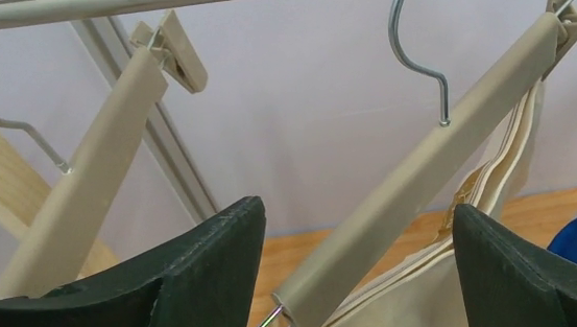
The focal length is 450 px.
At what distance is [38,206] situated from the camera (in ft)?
0.757

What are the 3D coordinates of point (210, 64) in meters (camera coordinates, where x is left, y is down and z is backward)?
(0.085, -0.110, -0.515)

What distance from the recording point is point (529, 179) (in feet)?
2.172

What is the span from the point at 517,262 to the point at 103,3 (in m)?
0.138

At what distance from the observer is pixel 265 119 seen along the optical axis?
57.2cm

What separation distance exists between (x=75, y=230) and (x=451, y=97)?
46.7 cm

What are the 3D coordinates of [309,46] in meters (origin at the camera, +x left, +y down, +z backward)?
(-0.024, -0.129, -0.495)

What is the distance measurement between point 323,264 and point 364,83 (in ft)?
1.306

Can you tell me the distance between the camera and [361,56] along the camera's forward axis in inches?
19.83

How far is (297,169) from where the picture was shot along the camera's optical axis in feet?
2.094

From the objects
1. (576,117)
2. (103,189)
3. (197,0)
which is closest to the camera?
(197,0)

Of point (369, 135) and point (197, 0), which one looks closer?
point (197, 0)

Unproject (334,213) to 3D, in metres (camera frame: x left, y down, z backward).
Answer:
(-0.075, 0.079, -0.714)

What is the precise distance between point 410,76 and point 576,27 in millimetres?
326

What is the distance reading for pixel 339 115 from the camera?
567mm

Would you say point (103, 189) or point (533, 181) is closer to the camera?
point (103, 189)

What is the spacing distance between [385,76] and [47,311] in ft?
1.654

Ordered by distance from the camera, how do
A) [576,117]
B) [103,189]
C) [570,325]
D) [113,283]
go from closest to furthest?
1. [570,325]
2. [113,283]
3. [103,189]
4. [576,117]

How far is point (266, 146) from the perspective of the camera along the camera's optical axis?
0.606 metres

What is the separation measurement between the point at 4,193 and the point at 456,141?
0.638 feet

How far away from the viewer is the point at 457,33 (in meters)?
0.480

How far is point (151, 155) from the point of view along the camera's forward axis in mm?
571

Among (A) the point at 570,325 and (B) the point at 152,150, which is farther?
(B) the point at 152,150
